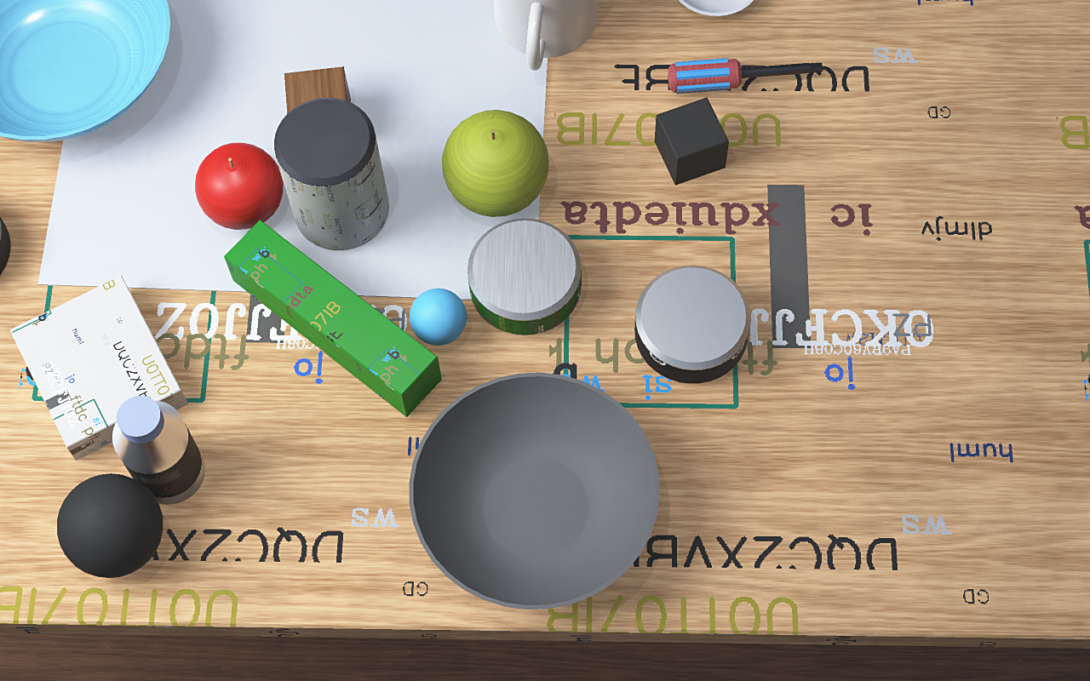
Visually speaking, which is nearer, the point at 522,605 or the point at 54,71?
the point at 522,605

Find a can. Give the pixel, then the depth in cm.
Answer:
[332,173], 134.8 cm

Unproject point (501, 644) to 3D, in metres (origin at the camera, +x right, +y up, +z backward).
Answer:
(-0.046, -0.316, -1.951)

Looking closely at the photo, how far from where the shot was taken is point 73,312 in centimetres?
139.8

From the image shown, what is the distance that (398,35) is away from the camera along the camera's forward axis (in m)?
1.525

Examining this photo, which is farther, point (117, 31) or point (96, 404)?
point (117, 31)

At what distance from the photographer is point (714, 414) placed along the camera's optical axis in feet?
4.546

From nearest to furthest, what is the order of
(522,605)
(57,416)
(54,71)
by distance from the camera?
1. (522,605)
2. (57,416)
3. (54,71)

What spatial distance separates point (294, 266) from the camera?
1392 mm

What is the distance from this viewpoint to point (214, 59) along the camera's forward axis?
4.985 ft

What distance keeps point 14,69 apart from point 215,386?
1.085ft

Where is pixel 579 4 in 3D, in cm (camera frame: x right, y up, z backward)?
(2.7, 26.2, -146.3)

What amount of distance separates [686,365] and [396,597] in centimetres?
26.7

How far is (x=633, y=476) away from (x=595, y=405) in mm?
58

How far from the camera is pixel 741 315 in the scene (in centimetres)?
137.9

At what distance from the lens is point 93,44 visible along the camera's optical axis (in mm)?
1523

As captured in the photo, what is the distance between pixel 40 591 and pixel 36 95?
412 mm

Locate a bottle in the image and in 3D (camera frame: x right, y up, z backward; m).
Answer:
[158, 449], at (-0.265, -0.075, -1.290)

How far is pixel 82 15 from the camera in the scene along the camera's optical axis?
1532 mm
